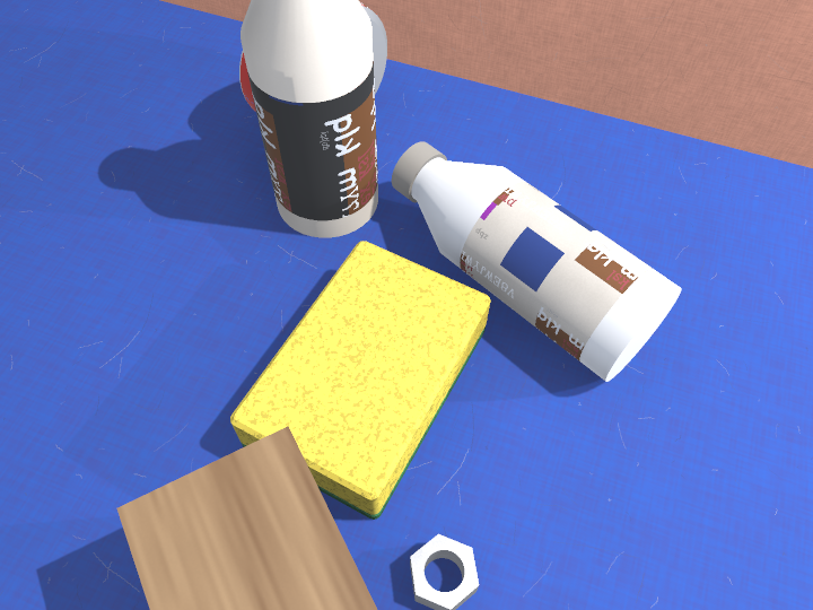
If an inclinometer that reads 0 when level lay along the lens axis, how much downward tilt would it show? 57°.
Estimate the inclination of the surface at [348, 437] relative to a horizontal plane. 0°.
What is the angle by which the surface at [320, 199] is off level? 90°.
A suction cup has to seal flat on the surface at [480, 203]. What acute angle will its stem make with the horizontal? 66°.
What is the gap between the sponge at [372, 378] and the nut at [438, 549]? 0.9 inches.
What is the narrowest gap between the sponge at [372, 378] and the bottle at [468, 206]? 0.3 inches.
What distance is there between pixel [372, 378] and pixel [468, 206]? 3.8 inches.
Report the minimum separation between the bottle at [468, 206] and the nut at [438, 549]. 3.8 inches.
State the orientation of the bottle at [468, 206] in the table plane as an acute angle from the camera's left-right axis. 45°.
